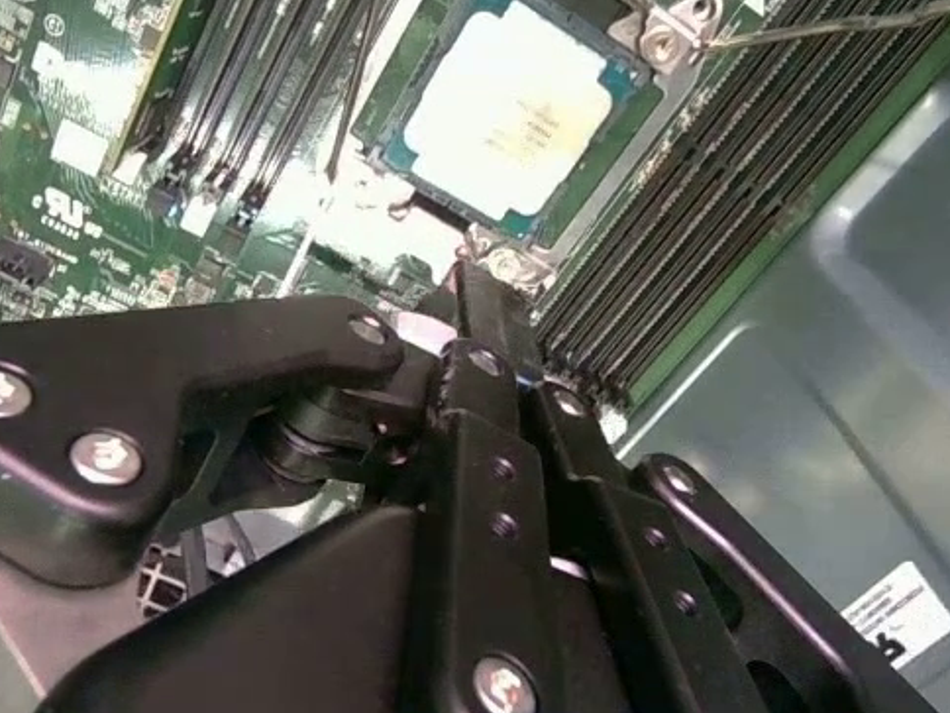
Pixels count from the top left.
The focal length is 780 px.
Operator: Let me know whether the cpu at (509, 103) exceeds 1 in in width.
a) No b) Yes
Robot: b
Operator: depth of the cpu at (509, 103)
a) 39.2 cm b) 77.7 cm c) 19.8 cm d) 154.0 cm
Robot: c
